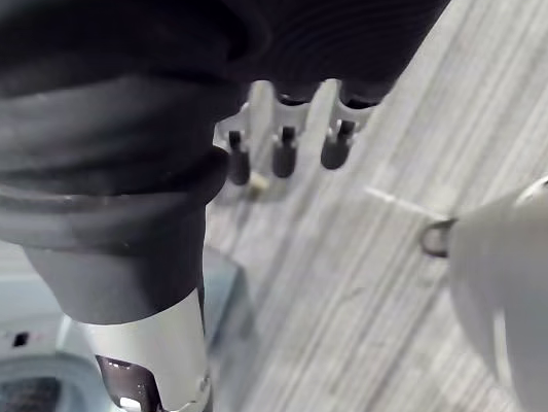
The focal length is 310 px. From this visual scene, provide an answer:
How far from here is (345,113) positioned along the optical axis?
0.469 feet

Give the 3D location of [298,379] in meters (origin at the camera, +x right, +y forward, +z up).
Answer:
(0.053, 0.659, -0.378)

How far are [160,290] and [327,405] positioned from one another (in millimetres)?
700

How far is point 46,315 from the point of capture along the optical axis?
34.4cm

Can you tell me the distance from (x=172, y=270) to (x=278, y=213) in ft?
2.134

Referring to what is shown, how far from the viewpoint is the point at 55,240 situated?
5.0 centimetres

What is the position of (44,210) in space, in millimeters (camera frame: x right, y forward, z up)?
(-36, 48, -1)

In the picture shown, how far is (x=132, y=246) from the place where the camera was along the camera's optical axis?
5.4cm

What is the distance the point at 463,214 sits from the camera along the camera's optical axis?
542 mm

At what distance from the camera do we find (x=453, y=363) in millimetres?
529

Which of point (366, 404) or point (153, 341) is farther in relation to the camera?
point (366, 404)

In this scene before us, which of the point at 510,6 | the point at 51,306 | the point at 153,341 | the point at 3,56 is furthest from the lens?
the point at 510,6

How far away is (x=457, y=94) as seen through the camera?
56.2 centimetres

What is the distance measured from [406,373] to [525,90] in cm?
53.6

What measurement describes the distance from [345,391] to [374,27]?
691mm

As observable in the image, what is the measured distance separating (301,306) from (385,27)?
0.653 m

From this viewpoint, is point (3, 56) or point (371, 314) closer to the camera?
point (3, 56)

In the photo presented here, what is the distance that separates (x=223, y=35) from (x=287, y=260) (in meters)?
0.659

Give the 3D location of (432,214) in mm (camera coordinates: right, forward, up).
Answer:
(290, 564, -17)

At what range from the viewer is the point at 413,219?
1.895ft

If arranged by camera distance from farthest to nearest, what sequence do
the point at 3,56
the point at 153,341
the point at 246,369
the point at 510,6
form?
the point at 246,369 → the point at 510,6 → the point at 153,341 → the point at 3,56

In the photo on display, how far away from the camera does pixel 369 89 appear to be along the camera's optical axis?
10.6cm

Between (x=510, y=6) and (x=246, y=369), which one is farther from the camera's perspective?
(x=246, y=369)
